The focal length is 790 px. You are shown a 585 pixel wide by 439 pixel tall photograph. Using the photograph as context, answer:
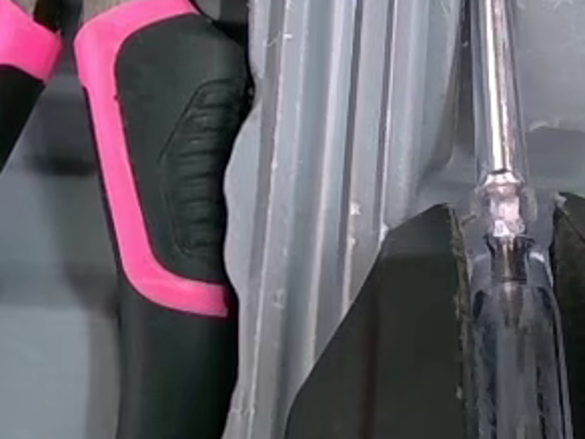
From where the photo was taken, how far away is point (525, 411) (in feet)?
0.29

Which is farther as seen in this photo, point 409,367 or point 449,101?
point 449,101

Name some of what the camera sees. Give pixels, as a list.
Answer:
- clear-handled screwdriver [485, 63]

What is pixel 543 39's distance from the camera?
102 mm

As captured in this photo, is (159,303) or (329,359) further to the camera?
(159,303)

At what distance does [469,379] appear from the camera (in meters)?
0.07

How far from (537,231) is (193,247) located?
43 mm

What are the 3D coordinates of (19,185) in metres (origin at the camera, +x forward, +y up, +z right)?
(0.116, 0.005, -0.037)

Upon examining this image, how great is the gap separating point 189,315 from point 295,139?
0.97 inches

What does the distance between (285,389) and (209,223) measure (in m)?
0.02

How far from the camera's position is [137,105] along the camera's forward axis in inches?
4.03

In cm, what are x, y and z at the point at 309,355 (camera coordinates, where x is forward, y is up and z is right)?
(9.6, -1.6, 0.2)

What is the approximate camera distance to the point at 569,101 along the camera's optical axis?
0.334 feet

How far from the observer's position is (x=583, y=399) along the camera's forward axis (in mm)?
74

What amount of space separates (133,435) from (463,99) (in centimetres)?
5.9

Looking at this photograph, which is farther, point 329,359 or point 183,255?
point 183,255

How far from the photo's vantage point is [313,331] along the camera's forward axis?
9.6 centimetres

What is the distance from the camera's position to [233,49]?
104 mm
